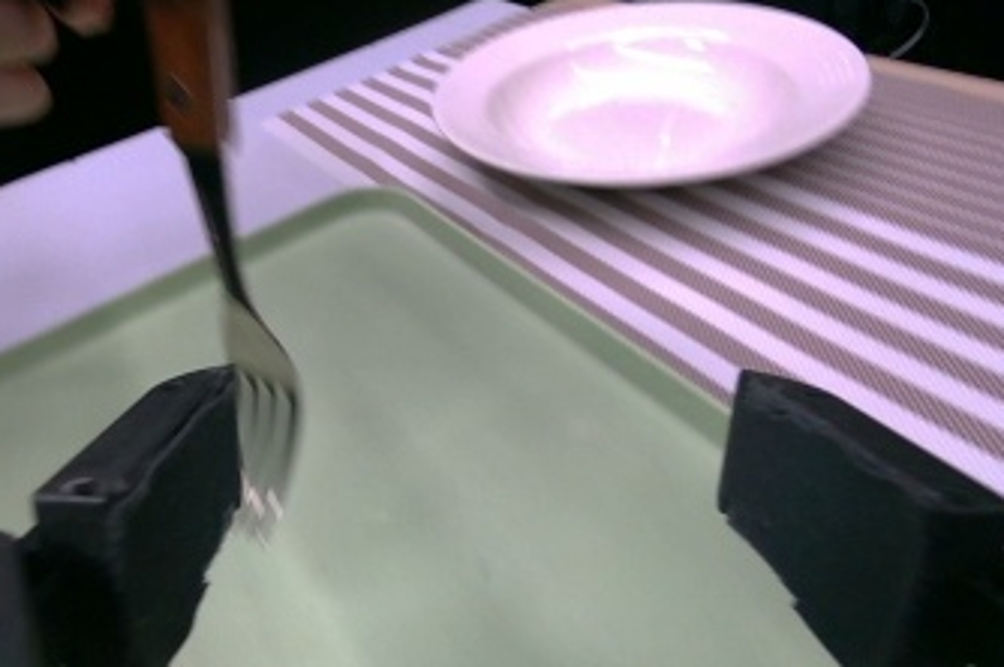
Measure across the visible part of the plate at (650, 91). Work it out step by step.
Physical span ≈ 20.4 cm
Opposite edges: (437, 93), (867, 93)
Apparent span = 867 - 437 = 430 px
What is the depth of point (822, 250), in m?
0.27
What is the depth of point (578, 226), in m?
0.31
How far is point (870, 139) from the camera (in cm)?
32.3
